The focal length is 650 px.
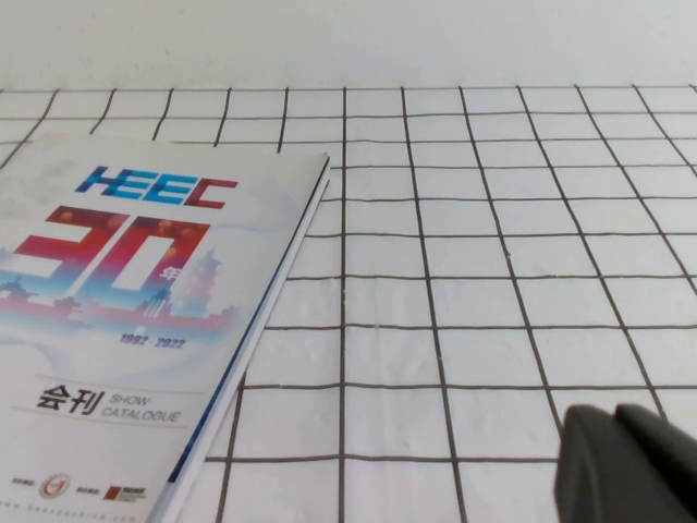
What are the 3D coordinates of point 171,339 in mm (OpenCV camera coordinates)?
(-83, 29, 318)

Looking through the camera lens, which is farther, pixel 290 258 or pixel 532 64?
pixel 532 64

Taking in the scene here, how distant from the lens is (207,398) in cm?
28.7

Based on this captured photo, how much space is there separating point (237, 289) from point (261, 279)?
14mm

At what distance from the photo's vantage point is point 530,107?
0.532 meters

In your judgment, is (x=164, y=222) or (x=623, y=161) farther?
(x=623, y=161)

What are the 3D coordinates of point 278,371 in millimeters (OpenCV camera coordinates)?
(-31, 44, 316)

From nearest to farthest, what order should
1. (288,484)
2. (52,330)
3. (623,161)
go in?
(288,484)
(52,330)
(623,161)

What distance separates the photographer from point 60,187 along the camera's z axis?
0.428 metres

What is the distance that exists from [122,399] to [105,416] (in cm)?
1.1

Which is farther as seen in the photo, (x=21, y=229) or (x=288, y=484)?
(x=21, y=229)

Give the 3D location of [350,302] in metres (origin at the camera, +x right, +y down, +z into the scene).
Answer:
(0.004, 0.013, 0.354)

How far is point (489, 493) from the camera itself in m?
0.266

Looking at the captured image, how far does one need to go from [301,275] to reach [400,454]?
0.130 m

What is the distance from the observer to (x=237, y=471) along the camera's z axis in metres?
0.273

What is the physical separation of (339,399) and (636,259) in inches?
7.96

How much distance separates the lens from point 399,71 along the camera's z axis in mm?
554

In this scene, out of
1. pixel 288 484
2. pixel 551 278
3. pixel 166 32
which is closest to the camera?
pixel 288 484

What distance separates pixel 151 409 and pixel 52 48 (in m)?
0.409

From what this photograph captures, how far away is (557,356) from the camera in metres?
0.324

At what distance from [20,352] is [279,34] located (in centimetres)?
34.0

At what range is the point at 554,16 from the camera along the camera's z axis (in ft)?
1.718

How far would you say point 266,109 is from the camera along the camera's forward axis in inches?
20.90
